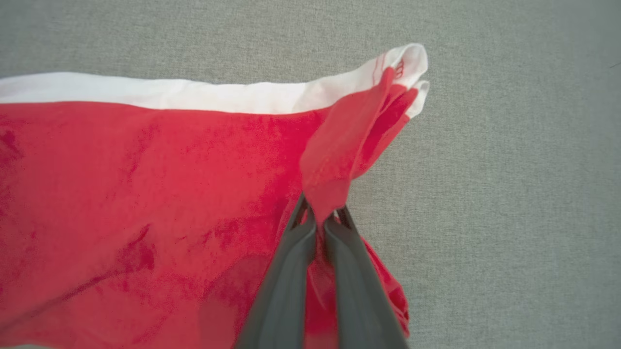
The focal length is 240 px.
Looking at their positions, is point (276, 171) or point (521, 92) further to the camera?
point (521, 92)

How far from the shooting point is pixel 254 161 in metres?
0.164

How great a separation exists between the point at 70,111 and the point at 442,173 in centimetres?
26.5

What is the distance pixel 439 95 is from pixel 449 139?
38mm

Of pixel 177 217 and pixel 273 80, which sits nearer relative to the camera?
pixel 177 217

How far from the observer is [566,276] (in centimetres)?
19.0

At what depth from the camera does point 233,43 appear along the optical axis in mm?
179

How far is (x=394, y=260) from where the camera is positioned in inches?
6.69

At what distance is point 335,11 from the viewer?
19.8 cm

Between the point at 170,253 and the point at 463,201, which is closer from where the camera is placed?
the point at 170,253

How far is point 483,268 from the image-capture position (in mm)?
179

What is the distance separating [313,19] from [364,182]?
0.139 meters

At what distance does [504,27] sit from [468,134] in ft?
0.418

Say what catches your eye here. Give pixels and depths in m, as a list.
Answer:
- garment (145,194): 0.151 m

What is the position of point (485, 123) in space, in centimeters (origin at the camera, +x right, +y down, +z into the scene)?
(14.6, -4.1, 19.7)

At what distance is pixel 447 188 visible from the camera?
0.600 ft

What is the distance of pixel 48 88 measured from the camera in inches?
5.99

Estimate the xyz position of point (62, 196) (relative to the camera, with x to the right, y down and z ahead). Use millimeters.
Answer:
(-149, 14, 138)
